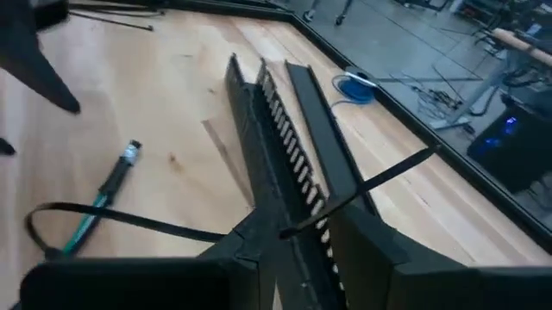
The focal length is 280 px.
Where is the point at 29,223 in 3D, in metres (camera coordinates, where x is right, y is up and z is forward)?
(-0.183, -0.050, 0.205)

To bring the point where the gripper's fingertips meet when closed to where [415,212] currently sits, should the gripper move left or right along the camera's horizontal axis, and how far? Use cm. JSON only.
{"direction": "right", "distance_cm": 16.4}

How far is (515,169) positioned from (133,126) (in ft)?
8.722

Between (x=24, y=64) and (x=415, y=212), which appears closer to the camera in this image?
(x=24, y=64)

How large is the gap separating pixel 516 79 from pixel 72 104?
2.897 metres

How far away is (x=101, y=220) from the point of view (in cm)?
22.2

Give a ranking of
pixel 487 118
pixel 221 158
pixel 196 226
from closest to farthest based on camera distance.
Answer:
pixel 196 226 < pixel 221 158 < pixel 487 118

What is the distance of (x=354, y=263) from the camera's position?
0.078m

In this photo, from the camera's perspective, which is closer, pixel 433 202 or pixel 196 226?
pixel 196 226

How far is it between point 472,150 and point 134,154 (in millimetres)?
2761

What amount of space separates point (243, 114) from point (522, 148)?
2552mm

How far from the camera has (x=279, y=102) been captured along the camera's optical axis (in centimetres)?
35.2

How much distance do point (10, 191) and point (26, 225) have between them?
1.40 inches

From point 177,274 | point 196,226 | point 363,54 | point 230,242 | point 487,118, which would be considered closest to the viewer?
point 177,274

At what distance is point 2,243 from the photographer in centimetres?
19.1

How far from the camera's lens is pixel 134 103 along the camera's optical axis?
327 mm

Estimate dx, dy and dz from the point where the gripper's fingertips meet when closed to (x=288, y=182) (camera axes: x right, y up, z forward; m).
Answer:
(0.002, -0.011, 0.203)

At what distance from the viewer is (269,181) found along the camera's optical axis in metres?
0.250

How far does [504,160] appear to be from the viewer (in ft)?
7.057

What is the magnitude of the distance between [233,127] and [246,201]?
114 millimetres

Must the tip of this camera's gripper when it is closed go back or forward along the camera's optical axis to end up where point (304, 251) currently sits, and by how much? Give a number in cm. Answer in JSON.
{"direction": "forward", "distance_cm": 14.7}

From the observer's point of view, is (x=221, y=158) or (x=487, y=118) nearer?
(x=221, y=158)

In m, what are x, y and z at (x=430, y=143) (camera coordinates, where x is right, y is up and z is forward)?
(0.268, 0.022, 0.483)

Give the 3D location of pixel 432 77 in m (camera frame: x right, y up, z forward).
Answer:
(1.845, 0.926, 3.285)

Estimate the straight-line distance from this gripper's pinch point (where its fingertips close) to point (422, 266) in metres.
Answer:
0.057

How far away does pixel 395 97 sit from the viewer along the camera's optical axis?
0.535 m

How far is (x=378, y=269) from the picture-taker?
0.064 meters
